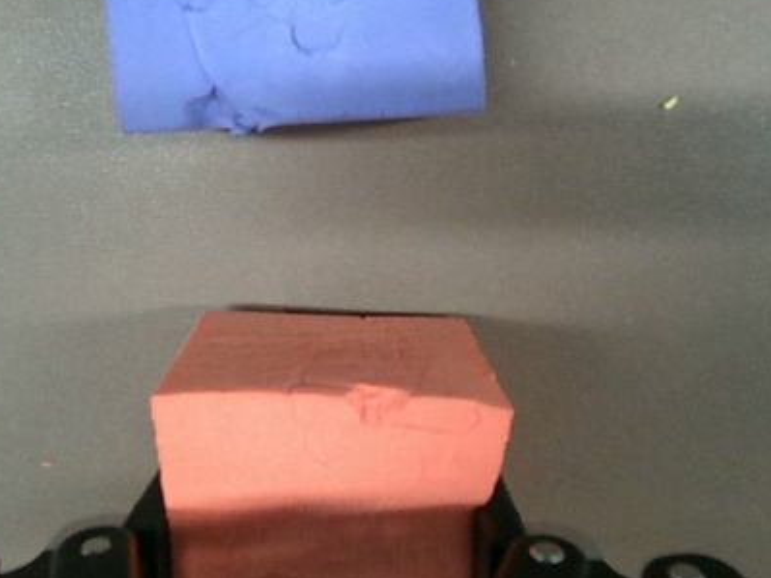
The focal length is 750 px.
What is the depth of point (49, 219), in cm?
18.9
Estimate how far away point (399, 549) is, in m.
0.14
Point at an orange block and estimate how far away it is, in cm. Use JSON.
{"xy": [329, 445], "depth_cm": 12.9}
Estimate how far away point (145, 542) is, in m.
0.12
